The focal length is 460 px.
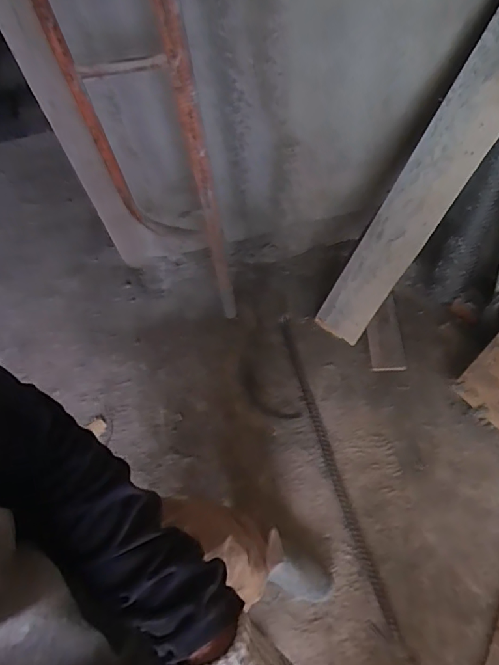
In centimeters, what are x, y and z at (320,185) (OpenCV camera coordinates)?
(22.7, -46.3, 140.1)

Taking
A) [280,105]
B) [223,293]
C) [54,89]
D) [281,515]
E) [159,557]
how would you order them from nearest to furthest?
[159,557] < [54,89] < [280,105] < [281,515] < [223,293]

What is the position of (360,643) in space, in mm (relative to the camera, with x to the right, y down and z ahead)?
(277, 765, 1131)

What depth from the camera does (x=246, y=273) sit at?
166.2 cm

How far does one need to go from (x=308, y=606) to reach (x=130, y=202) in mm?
1085

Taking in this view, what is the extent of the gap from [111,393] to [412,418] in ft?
3.100

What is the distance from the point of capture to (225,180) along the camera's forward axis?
1324 millimetres

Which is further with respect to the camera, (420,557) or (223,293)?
(223,293)

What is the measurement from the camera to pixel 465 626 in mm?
1112

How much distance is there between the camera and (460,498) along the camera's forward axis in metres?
1.254

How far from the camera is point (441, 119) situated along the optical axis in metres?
1.091

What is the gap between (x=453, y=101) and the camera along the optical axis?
1.054m

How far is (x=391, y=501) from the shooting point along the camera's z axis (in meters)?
1.272

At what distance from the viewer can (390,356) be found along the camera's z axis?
1492 millimetres

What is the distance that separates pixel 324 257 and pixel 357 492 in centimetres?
84.2

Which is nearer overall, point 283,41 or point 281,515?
point 283,41

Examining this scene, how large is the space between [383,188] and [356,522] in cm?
103.3

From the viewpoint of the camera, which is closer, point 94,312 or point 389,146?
point 389,146

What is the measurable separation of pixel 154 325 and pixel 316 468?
2.398 feet

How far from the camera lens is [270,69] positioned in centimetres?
101.9

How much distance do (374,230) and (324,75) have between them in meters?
0.438

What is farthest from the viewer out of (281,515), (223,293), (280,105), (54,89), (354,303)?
(223,293)

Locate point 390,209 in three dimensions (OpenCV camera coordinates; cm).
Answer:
(40.5, -35.4, 125.6)
